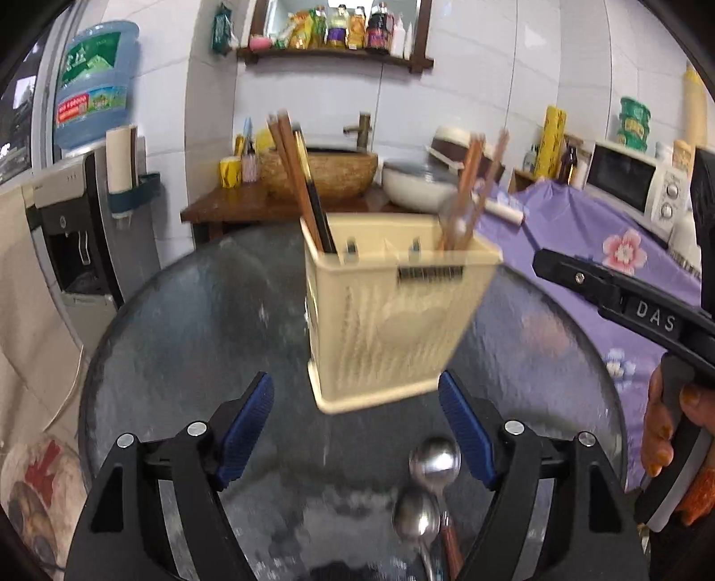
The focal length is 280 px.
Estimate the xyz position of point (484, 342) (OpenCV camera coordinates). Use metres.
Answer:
(0.176, 0.057, 0.348)

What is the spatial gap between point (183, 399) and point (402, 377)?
8.69 inches

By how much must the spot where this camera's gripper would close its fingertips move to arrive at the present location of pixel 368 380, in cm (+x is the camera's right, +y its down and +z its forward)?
(1.0, 3.3, 9.9)

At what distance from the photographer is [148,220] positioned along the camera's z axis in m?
0.694

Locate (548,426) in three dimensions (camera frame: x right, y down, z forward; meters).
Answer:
(0.221, 0.145, 0.235)

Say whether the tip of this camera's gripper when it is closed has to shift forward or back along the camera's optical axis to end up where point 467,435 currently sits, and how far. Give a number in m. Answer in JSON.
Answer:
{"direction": "back", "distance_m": 0.050}

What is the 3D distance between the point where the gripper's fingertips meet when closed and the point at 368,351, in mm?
74

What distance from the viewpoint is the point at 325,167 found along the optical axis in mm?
669

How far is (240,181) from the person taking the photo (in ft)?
3.013

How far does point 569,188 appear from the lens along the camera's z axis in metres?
0.742

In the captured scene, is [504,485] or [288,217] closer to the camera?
[504,485]

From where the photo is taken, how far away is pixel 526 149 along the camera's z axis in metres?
1.002

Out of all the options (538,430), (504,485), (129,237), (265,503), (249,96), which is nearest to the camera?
(504,485)

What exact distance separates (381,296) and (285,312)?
215mm

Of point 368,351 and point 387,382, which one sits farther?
point 387,382

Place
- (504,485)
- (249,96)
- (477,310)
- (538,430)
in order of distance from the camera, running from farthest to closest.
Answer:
(249,96) > (477,310) > (538,430) > (504,485)

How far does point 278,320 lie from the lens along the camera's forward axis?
1.115 feet

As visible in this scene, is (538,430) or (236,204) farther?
(236,204)

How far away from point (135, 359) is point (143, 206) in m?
0.695

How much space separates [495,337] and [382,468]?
254 mm

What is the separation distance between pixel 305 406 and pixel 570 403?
0.333m

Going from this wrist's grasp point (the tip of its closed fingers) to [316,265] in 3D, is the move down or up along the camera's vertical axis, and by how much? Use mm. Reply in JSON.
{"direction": "up", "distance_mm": 54}

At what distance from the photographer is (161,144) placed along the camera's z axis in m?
0.575

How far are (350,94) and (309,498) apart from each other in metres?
1.210

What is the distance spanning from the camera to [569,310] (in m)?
0.582

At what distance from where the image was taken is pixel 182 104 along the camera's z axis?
0.517m

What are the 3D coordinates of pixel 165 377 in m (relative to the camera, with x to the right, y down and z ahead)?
(-0.210, 0.084, 0.237)
